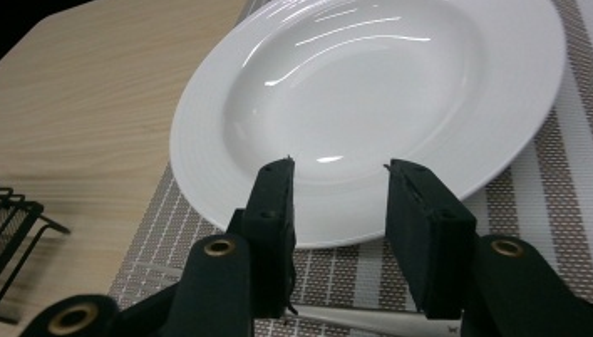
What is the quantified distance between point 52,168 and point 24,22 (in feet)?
3.747

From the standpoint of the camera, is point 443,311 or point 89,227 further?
point 89,227

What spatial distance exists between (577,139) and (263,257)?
16.1 cm

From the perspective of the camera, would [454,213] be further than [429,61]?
No

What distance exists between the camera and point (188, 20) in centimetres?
40.4

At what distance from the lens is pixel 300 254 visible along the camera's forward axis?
0.598ft

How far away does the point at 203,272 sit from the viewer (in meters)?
0.063

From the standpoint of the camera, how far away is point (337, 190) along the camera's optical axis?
0.172 m

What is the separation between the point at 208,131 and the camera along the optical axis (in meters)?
0.220

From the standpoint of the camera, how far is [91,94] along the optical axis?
0.395m

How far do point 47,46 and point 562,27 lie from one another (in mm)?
649

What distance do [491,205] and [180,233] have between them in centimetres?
17.3

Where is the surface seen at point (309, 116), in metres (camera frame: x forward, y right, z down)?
(0.229, 0.008, -0.033)

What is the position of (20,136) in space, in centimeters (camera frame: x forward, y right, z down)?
(40.6, -30.1, -3.5)

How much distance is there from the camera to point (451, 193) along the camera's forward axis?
0.079 m

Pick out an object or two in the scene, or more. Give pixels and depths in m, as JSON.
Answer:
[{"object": "plate", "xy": [374, 71], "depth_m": 0.227}, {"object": "fork handle", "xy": [374, 319], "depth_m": 0.150}]

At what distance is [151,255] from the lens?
22.4cm

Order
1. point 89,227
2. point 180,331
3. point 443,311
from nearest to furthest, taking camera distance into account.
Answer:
point 180,331 → point 443,311 → point 89,227
